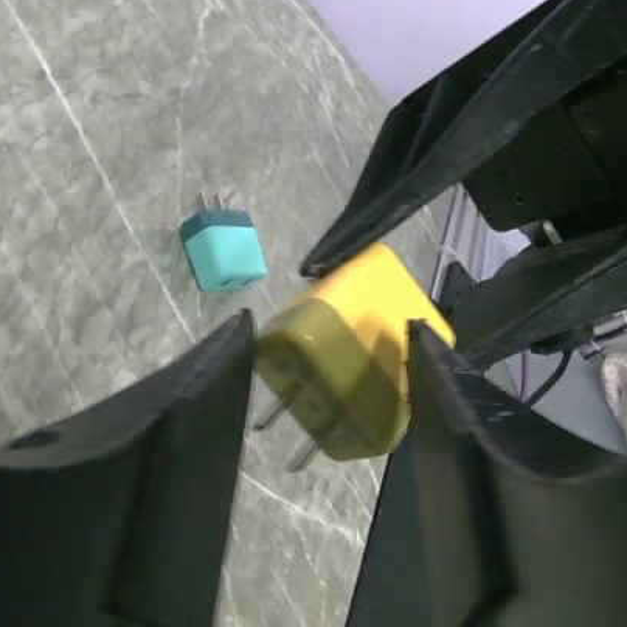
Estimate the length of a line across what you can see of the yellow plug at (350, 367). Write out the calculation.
Physical size: about 4.9 cm
Opposite edges: (293, 416), (430, 302)
Size in the image = sqrt((430 - 293)^2 + (416 - 302)^2) = 178 px
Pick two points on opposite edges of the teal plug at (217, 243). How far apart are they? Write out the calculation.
Physical size: about 4.4 cm
Opposite edges: (188, 254), (255, 230)
Size in the image = sqrt((255 - 188)^2 + (254 - 230)^2) = 71 px
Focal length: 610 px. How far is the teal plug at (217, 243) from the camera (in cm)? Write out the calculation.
Distance = focal length * physical size / size in the image = 610 * 4.4 / 71 = 37.8 cm
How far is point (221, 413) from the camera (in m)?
0.108
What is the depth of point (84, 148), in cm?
34.5
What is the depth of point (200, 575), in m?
0.096
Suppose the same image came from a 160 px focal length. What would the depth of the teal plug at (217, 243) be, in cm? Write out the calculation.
Distance = focal length * physical size / size in the image = 160 * 4.4 / 71 = 9.9 cm
